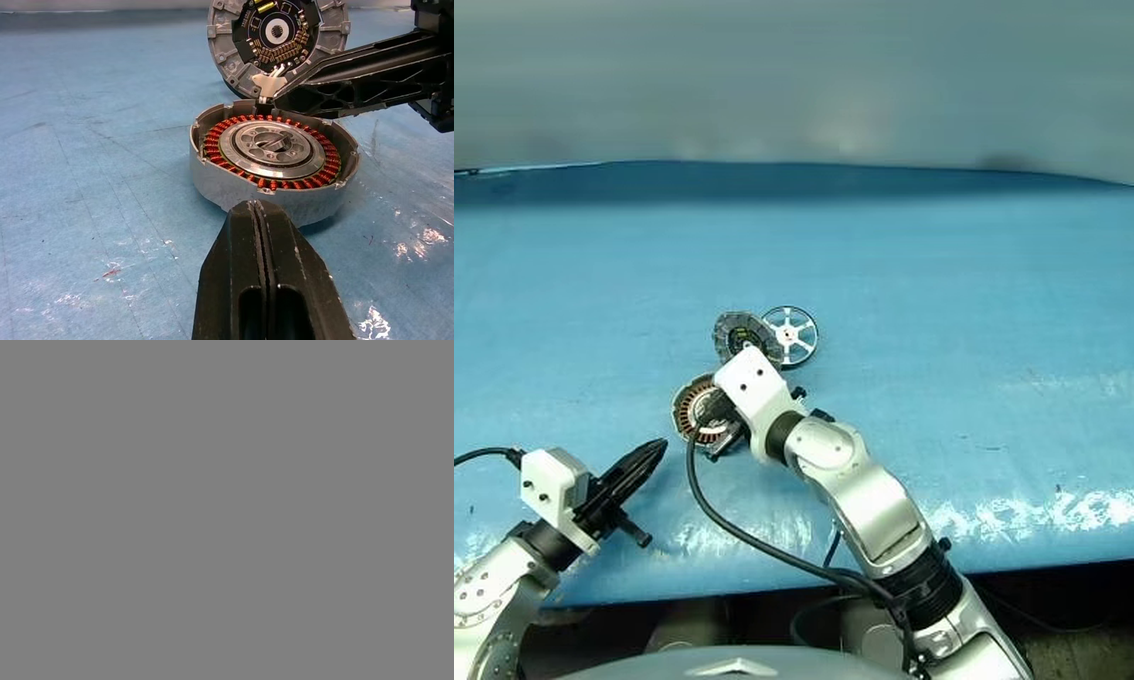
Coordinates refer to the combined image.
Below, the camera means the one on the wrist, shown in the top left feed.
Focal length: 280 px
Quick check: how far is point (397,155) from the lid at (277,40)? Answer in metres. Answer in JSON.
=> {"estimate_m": 0.123}
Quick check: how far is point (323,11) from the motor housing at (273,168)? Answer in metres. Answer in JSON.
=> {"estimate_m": 0.112}
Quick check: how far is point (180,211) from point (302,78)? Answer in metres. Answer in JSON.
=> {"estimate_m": 0.089}
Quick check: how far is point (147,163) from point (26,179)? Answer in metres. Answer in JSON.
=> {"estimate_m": 0.066}
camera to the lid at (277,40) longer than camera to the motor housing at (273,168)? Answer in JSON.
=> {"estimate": true}
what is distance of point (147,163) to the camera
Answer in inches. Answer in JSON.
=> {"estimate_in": 6.9}
